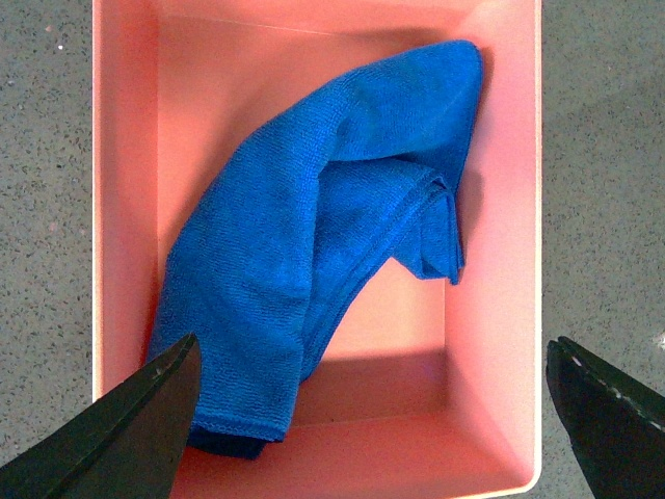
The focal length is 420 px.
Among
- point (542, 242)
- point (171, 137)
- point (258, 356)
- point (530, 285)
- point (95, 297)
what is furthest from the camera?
point (542, 242)

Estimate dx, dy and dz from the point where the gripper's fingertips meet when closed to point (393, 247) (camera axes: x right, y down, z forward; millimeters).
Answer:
(32, -27, 176)

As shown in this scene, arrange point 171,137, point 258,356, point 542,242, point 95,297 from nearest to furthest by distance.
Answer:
point 95,297 < point 258,356 < point 171,137 < point 542,242

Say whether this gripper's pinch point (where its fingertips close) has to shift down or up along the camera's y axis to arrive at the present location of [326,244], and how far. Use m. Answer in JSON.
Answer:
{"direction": "up", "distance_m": 0.029}

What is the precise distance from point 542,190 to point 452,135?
0.144 metres

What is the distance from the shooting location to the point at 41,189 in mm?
282

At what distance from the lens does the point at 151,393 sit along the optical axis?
7.6 cm

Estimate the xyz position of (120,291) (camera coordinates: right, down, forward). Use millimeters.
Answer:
(-114, 20, 220)

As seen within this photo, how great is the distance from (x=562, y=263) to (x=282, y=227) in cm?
27.0

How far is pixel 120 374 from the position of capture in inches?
8.63

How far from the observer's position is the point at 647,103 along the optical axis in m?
0.415

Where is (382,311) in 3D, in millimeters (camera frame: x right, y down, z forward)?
(41, 46, 337)

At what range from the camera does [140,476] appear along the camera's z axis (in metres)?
0.074

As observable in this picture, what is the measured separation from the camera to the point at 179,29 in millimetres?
303

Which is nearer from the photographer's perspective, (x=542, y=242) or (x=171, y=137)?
(x=171, y=137)

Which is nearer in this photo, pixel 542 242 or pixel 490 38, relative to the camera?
pixel 490 38

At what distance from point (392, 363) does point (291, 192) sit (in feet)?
0.537

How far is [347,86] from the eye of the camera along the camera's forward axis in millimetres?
253

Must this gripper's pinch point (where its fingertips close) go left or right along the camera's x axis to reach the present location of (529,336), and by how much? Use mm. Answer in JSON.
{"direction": "right", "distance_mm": 110}

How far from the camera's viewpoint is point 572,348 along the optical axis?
92 millimetres

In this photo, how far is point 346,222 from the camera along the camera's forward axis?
0.913ft

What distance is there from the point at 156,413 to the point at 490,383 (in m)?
0.255

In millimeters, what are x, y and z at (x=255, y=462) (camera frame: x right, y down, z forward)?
(-50, 132, 263)

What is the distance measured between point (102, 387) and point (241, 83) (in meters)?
0.231

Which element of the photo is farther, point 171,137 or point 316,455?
point 171,137

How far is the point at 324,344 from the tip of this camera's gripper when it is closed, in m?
0.209

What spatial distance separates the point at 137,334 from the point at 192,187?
0.112m
